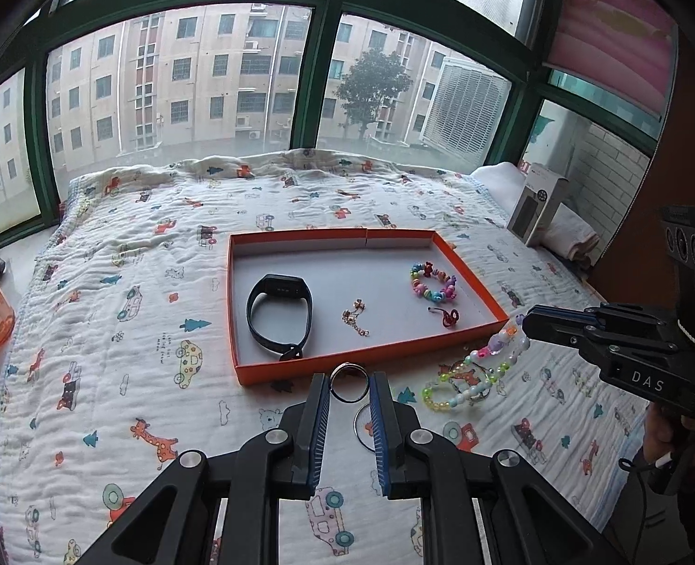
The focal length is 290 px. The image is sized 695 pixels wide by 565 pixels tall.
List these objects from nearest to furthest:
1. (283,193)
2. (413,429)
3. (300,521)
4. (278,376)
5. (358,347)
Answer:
(413,429) < (300,521) < (278,376) < (358,347) < (283,193)

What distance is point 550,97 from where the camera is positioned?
563 millimetres

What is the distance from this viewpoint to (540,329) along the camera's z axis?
15.2cm

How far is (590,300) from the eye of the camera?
0.44 meters

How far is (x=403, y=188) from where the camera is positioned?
23.62 inches

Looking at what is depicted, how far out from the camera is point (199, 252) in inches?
13.31

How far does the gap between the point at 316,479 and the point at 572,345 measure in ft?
0.52

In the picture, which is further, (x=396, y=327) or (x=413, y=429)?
(x=396, y=327)

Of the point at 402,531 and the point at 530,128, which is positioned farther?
the point at 530,128

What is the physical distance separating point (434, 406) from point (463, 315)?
0.14 meters

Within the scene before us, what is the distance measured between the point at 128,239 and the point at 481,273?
0.54 metres

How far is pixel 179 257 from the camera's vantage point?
0.33 m

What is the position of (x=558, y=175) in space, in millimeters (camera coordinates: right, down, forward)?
(430, -231, 447)

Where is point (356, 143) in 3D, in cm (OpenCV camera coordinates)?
(2.0, -33.0, 62.4)

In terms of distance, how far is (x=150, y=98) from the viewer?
372 millimetres

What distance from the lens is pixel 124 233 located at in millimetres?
330

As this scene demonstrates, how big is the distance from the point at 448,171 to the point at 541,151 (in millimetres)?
516

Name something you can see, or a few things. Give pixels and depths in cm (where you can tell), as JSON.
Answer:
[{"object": "large thin hoop", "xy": [365, 423]}, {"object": "small metal ring", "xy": [348, 389]}, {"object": "orange tray", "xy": [371, 359], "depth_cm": 25.1}, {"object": "white box", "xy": [536, 205], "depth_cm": 49.7}, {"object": "colourful bead bracelet", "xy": [433, 286]}, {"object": "thin gold chain", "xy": [352, 316]}]
